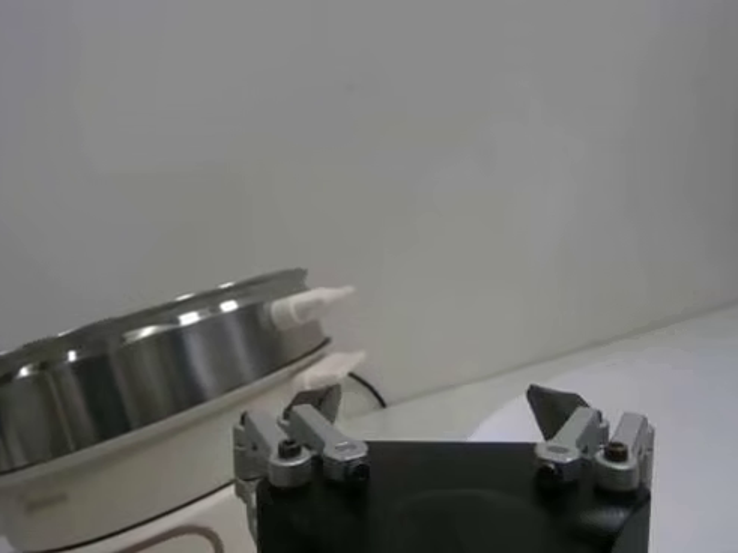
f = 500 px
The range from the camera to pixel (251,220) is 30.4 inches.
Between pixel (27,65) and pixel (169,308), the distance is 27.6 inches.
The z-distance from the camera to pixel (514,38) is 26.6 inches.
